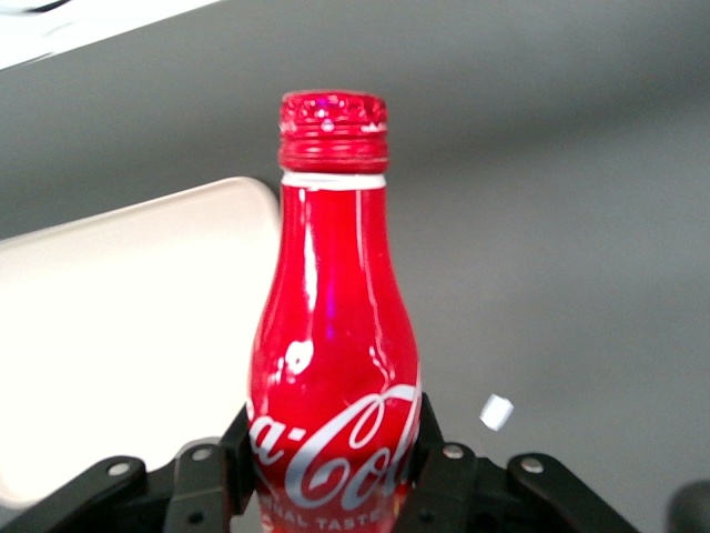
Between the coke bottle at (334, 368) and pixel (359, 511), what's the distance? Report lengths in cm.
4.0
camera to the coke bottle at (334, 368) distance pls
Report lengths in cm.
10.0
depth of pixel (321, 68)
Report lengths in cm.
39.2
